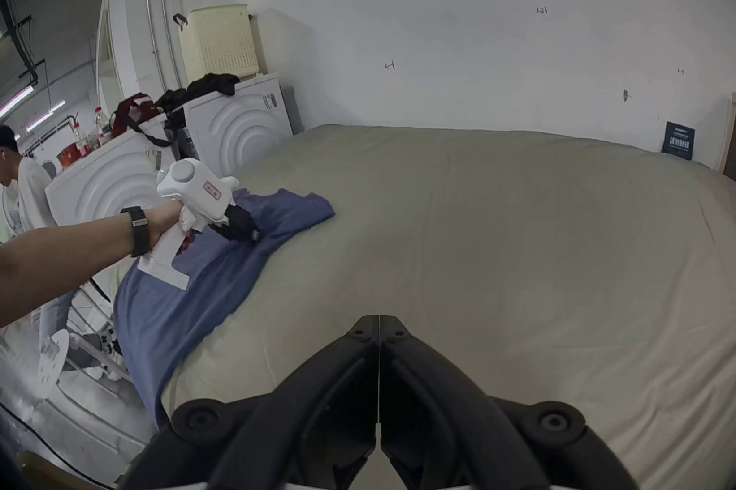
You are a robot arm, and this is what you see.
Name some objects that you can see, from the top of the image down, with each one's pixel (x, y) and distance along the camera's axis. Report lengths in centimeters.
1. beige plastic basket: [218, 40]; 94.7 cm
2. white washing machine: [227, 134]; 95.8 cm

